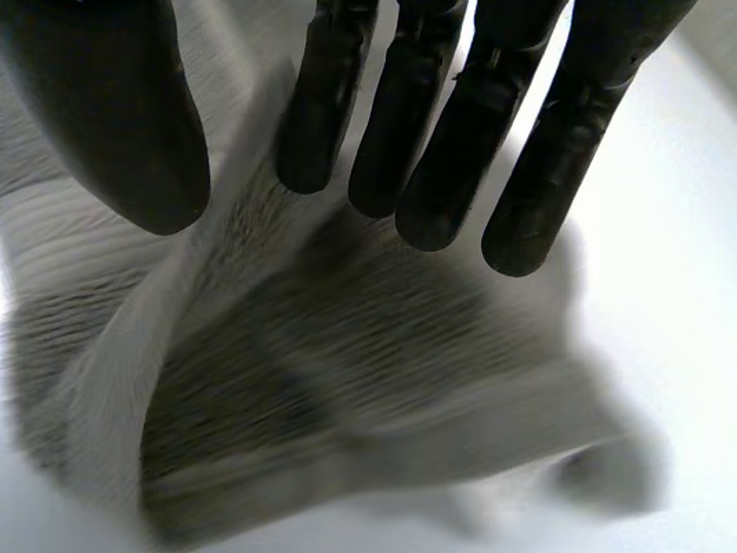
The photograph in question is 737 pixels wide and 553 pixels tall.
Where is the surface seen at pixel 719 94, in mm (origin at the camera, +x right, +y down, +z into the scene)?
(369, -191, 574)

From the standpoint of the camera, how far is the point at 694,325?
39.1 cm

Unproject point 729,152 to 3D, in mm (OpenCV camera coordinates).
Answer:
(342, -117, 519)

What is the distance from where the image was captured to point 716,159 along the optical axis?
0.501 metres

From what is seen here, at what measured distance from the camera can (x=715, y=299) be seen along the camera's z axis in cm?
41.0

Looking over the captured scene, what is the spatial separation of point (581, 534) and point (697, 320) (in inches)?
7.38

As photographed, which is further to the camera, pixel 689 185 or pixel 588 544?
pixel 689 185

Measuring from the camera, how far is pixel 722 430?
0.361 metres

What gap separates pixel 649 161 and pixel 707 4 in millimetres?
251

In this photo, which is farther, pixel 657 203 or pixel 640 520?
pixel 657 203

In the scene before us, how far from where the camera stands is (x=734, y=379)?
0.383m

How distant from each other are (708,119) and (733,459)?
33.7 centimetres

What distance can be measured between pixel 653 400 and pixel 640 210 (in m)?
0.146

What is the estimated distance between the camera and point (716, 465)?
34.8 cm

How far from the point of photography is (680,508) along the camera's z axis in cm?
32.7

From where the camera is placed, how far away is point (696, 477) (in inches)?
13.35

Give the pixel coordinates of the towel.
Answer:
(328, 393)
